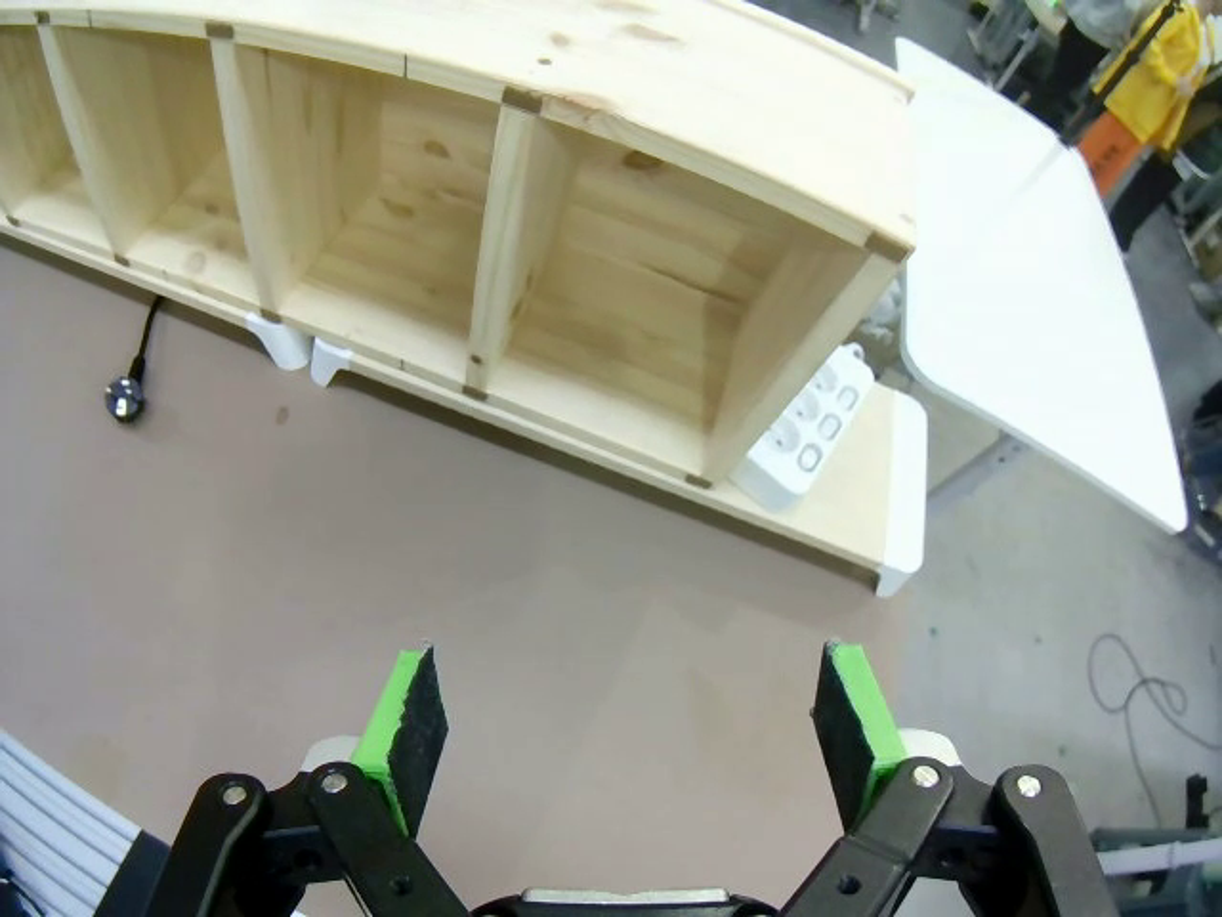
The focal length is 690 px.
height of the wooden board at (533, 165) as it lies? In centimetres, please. 31.2
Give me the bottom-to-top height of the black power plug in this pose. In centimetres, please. 2.8
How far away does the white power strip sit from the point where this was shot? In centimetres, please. 54.3
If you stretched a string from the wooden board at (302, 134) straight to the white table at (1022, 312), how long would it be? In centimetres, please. 101.0
